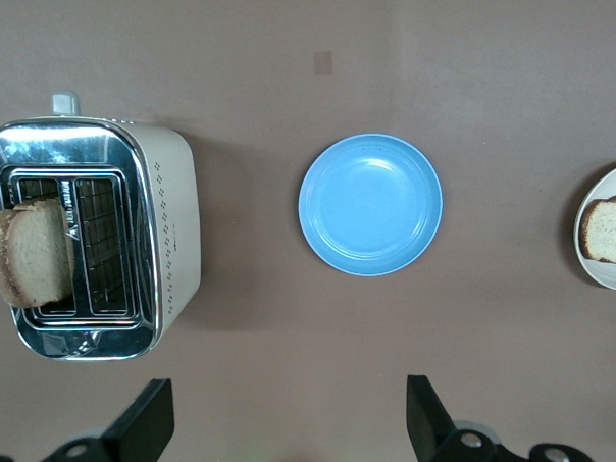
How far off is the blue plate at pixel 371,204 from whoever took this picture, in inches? 22.0
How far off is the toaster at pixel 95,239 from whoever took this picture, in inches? 16.2
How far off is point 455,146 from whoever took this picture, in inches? 21.6
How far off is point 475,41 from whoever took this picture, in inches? 20.5
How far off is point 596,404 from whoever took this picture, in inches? 25.1
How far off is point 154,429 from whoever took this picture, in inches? 5.2
